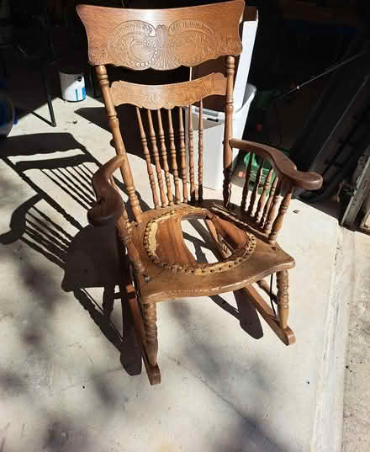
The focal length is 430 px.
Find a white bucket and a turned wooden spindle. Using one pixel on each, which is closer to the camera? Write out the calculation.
White bucket: pixel (72, 87), depth ≈ 285.7 cm
Turned wooden spindle: pixel (118, 140), depth ≈ 137.8 cm
Depths: 137.8 < 285.7
Closer: turned wooden spindle
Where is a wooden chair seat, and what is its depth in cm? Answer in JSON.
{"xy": [187, 264], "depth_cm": 133.6}
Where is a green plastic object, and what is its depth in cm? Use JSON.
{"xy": [264, 167], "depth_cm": 216.8}
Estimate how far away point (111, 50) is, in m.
1.329
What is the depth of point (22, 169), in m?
2.224
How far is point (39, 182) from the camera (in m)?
2.145
